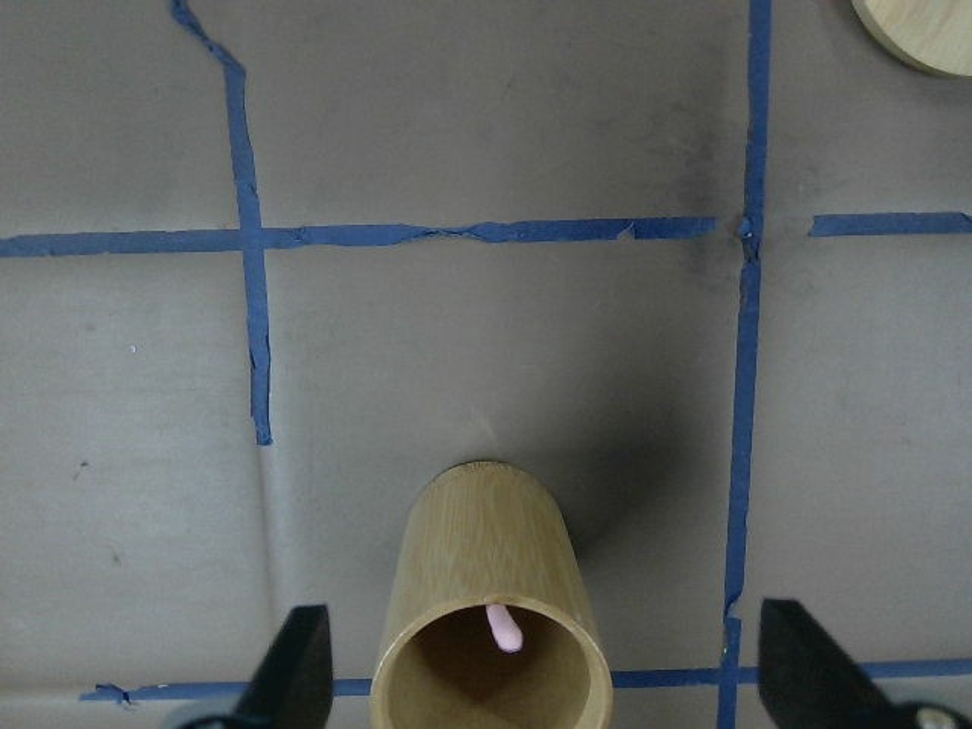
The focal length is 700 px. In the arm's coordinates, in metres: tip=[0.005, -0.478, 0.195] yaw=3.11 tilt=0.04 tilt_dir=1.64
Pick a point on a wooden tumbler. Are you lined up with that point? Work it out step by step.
Wooden tumbler: pixel (488, 542)
Spot straight below the gripper: (513, 431)
Offset right in the picture ≈ -0.013 m
Offset up in the picture ≈ -0.023 m
Picture right, in the arm's axes = (cos(yaw), sin(yaw)) = (cos(3.11), sin(3.11)) = (-1.000, 0.032)
Picture up, in the arm's axes = (-sin(yaw), cos(yaw)) = (-0.032, -1.000)
Move = offset right × picture right + offset up × picture up = -0.013 × (-1.000, 0.032) + (-0.023) × (-0.032, -1.000) = (0.014, 0.023) m
Target = tip + move = (0.005, -0.478) + (0.014, 0.023) = (0.019, -0.455) m
Distance to move = √(0.014² + 0.023²) = 0.027 m
Lined up (within 0.02 m)? 0.027 ≥ 0.02, so no
